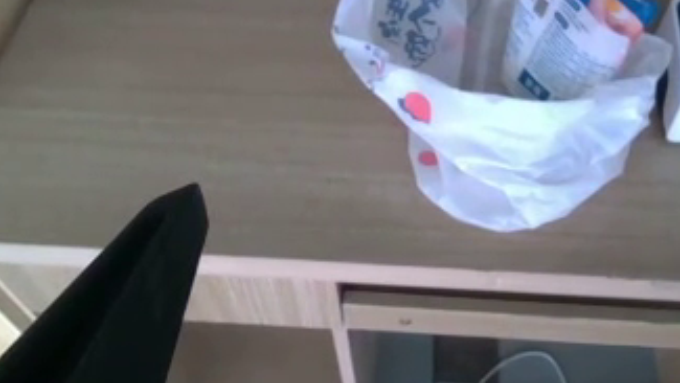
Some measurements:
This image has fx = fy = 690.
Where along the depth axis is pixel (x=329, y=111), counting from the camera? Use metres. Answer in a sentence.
Pixel (x=329, y=111) sits 0.591 metres from the camera.
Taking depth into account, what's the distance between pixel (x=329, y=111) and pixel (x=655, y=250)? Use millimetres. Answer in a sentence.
Between pixel (x=329, y=111) and pixel (x=655, y=250), the distance is 284 millimetres.
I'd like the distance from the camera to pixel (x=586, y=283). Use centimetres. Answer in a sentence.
The z-distance from the camera to pixel (x=586, y=283) is 48.7 centimetres.
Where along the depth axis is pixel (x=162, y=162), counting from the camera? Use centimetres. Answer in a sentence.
Relative to the camera, pixel (x=162, y=162) sits at a depth of 56.7 centimetres.
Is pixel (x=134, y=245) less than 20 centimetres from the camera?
yes
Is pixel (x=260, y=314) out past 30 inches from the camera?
no
